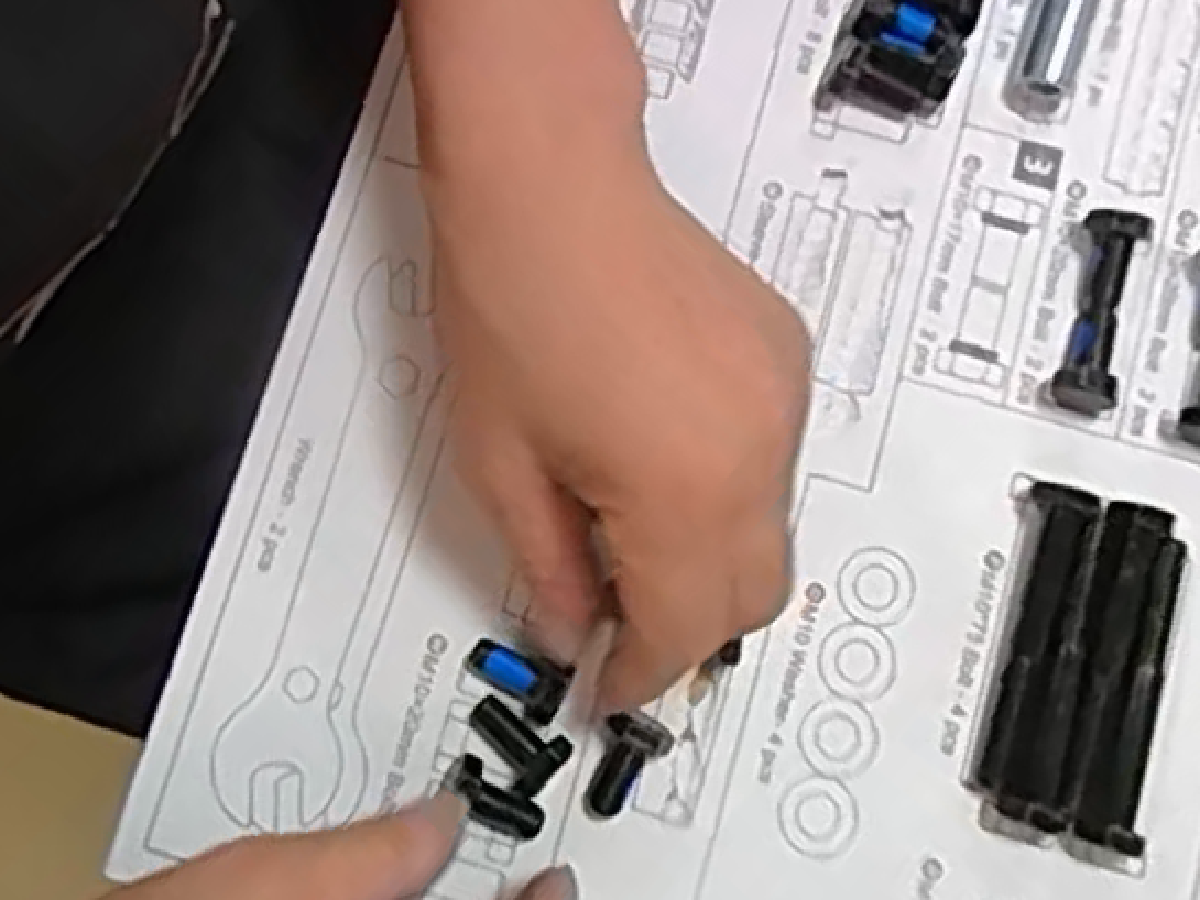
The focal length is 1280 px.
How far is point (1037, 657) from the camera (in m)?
0.32
